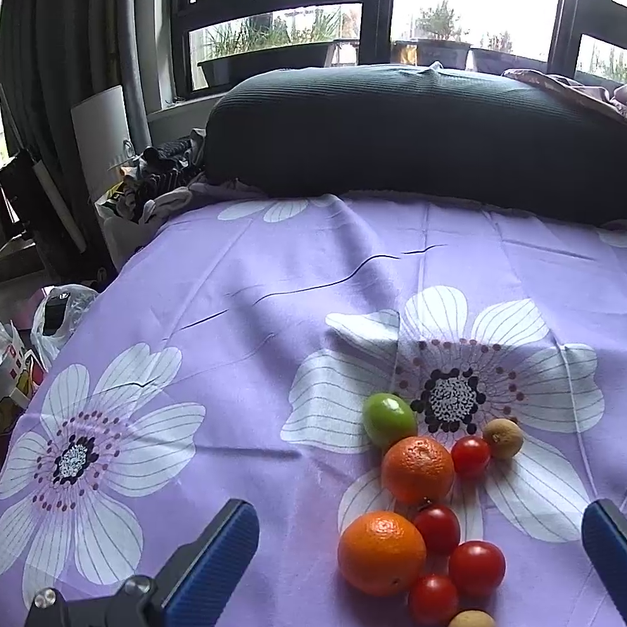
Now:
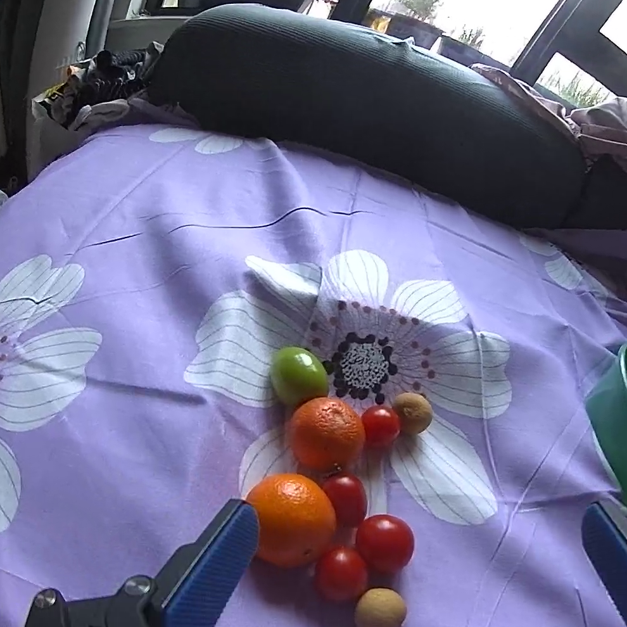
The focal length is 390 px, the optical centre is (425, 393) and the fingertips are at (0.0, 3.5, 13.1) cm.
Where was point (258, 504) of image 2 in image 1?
[347, 541]
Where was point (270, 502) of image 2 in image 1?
[358, 540]
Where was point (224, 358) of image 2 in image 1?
[315, 414]
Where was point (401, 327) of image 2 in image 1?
[483, 355]
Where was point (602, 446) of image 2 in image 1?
out of view
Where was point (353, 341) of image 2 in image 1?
[439, 378]
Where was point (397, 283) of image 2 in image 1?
[476, 312]
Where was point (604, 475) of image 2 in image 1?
out of view
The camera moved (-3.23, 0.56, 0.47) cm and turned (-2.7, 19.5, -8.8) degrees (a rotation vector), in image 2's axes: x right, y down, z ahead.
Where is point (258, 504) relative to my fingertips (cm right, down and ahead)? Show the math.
Match in image 1: (347, 541)
Lens distortion: too large to triangulate
Depth ≈ 15.3 cm
Right of the camera ≈ -7.3 cm
Down from the camera ≈ 4.8 cm
From the fingertips = (right, down, depth) − fingertips = (-7.3, 4.8, 15.3) − (0.0, 3.5, 13.1) = (-7.3, 1.3, 2.2) cm
Is that point where the fingertips would close? no
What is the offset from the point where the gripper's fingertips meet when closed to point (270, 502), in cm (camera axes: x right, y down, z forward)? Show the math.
Match in image 1: (358, 540)
Lens distortion: too large to triangulate
Depth ≈ 15.3 cm
Right of the camera ≈ -6.7 cm
Down from the camera ≈ 4.7 cm
From the fingertips = (right, down, depth) − fingertips = (-6.7, 4.7, 15.3) − (0.0, 3.5, 13.1) = (-6.7, 1.2, 2.2) cm
Is that point where the fingertips would close? no
